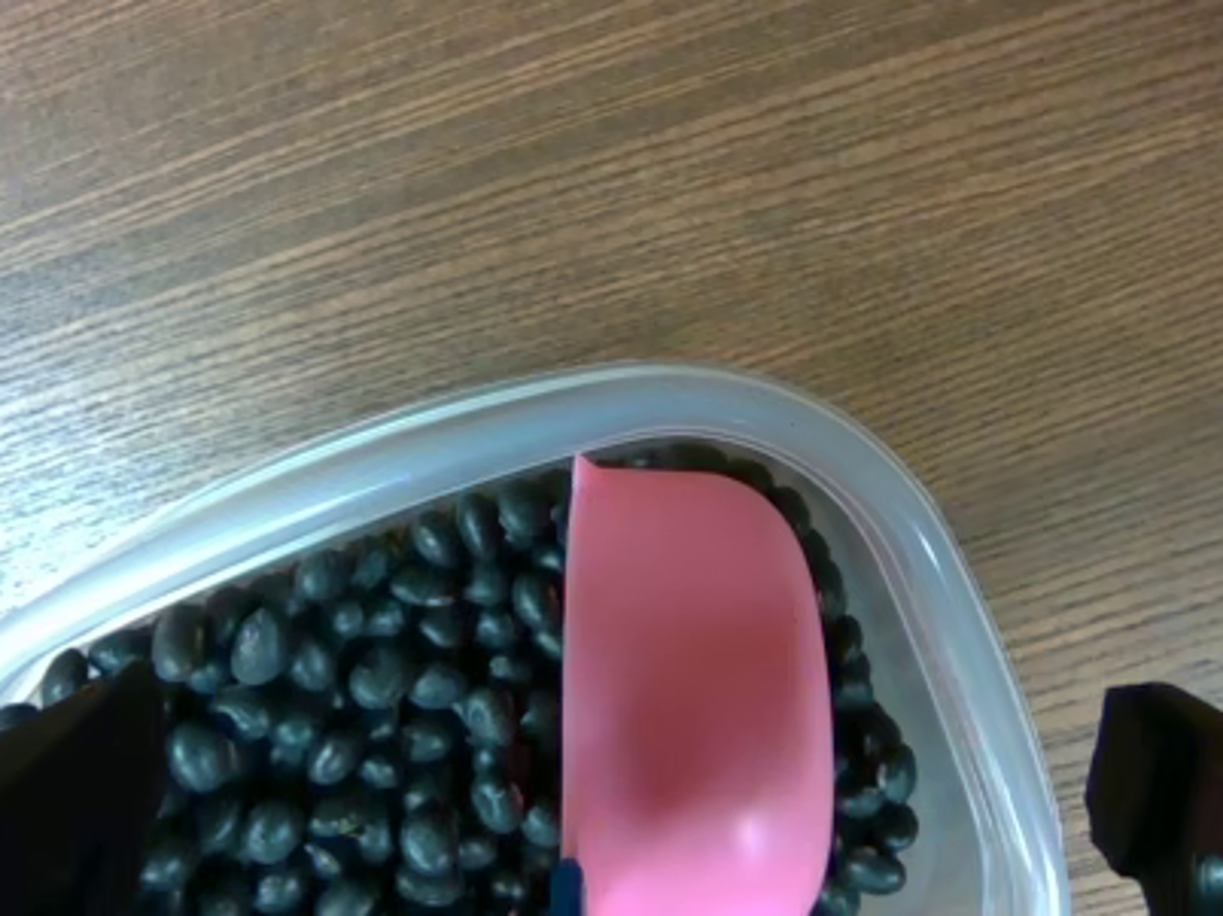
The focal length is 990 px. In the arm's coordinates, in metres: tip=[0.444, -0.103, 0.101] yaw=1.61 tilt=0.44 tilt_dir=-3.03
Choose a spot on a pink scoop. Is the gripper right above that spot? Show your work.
Pink scoop: pixel (698, 683)
Spot straight below the gripper: (654, 629)
Gap right in the image ≈ 0.006 m
Gap up in the image ≈ -0.007 m
Image right, in the arm's axes = (cos(yaw), sin(yaw)) = (cos(1.61), sin(1.61)) = (-0.039, 0.999)
Image up, in the arm's axes = (-sin(yaw), cos(yaw)) = (-0.999, -0.039)
Move = gap right × image right + gap up × image up = 0.006 × (-0.039, 0.999) + (-0.007) × (-0.999, -0.039) = (0.007, 0.006) m
Target = tip + move = (0.444, -0.103) + (0.007, 0.006) = (0.451, -0.097) m
Length of the move = √(0.007² + 0.006²) = 0.009 m
Lined up (within 0.02 m)? 0.009 < 0.02, so yes
